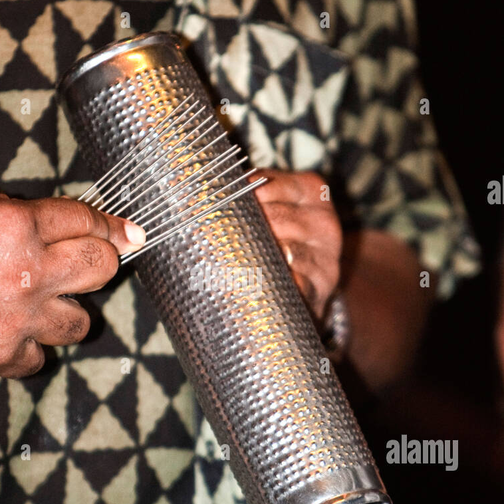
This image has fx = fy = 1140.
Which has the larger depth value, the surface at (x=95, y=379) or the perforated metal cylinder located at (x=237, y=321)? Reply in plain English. Of the surface at (x=95, y=379) and the perforated metal cylinder located at (x=237, y=321), the more remote from the camera is the surface at (x=95, y=379).
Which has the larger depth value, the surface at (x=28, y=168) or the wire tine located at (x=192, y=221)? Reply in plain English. Of the surface at (x=28, y=168) and the wire tine located at (x=192, y=221), the more remote from the camera is the surface at (x=28, y=168).
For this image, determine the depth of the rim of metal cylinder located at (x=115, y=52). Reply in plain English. The depth of the rim of metal cylinder located at (x=115, y=52) is 635 millimetres.
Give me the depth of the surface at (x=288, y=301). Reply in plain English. In camera coordinates, the surface at (x=288, y=301) has a depth of 646 millimetres.
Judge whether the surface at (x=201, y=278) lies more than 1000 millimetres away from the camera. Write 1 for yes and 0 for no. 0
